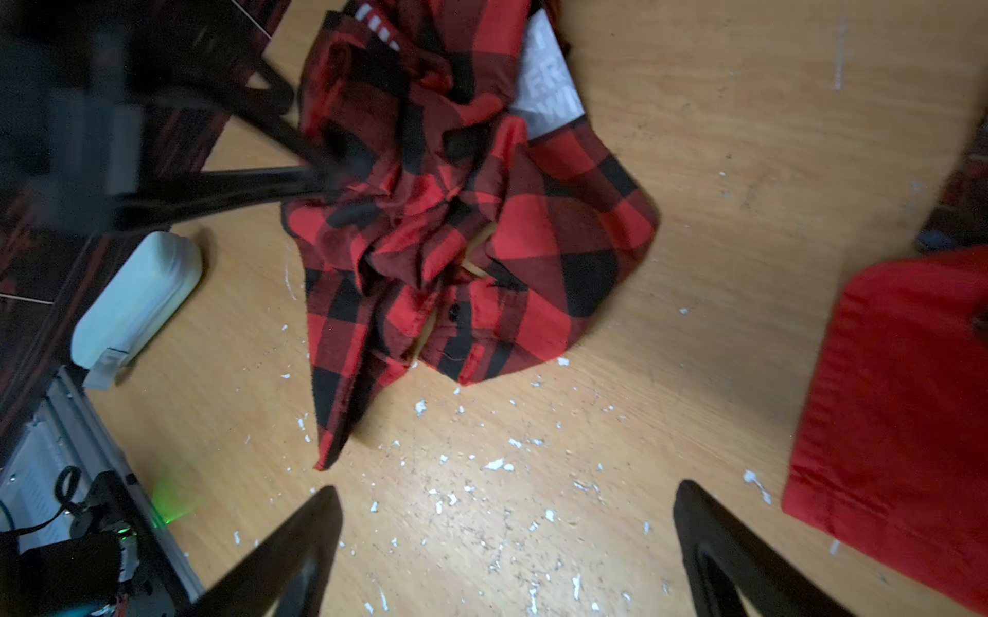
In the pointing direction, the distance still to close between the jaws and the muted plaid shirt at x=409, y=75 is 22.0 centimetres.
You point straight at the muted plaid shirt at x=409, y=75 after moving 6.1 centimetres to the left and 11.2 centimetres up.
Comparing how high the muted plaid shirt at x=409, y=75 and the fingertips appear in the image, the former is higher.
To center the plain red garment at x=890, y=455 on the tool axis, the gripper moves 19.0 centimetres to the right and 4.9 centimetres down.
